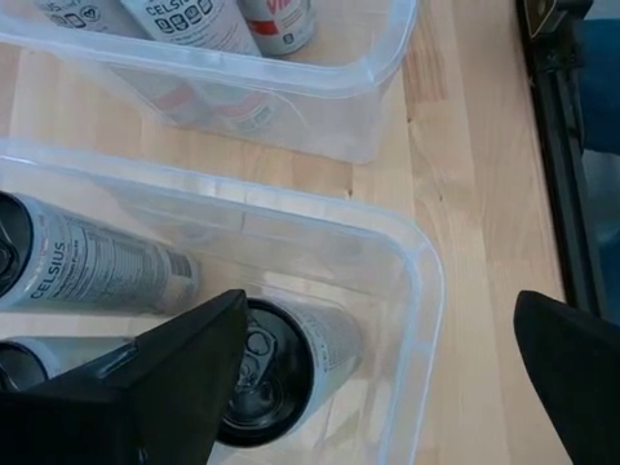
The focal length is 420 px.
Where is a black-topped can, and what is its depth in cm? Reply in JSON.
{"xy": [29, 257], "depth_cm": 18.6}
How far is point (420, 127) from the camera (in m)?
0.337
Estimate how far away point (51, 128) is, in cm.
38.9
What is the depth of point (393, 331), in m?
0.307
